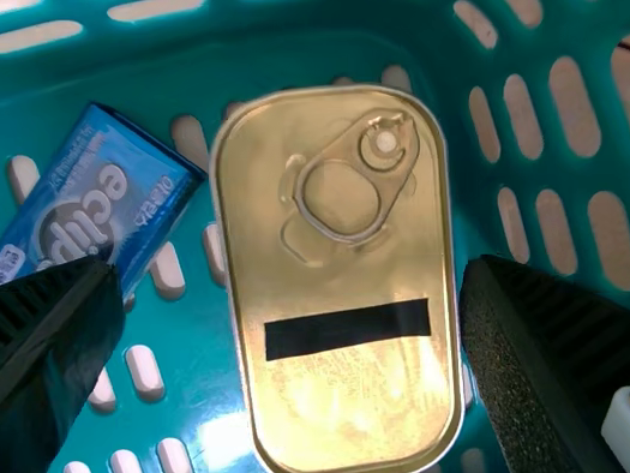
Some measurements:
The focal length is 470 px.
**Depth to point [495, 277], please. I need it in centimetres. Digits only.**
10.3

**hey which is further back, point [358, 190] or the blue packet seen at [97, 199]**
blue packet seen at [97, 199]

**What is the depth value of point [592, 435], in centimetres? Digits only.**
6.5

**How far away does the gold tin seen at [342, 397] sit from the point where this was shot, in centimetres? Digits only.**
12.2

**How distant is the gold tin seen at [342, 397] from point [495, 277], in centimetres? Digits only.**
5.0

